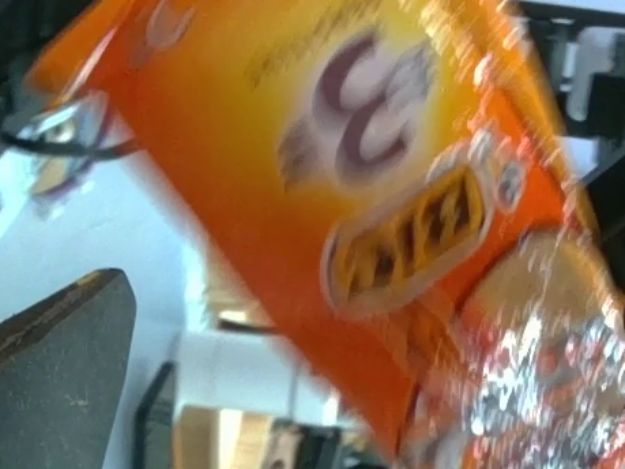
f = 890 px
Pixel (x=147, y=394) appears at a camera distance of 0.804 m.
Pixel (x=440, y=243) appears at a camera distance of 0.156 m.
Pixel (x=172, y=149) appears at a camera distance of 0.152 m.
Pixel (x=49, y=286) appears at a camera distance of 0.555 m.
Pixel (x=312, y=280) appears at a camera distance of 0.158 m.
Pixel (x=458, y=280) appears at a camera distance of 0.157 m.
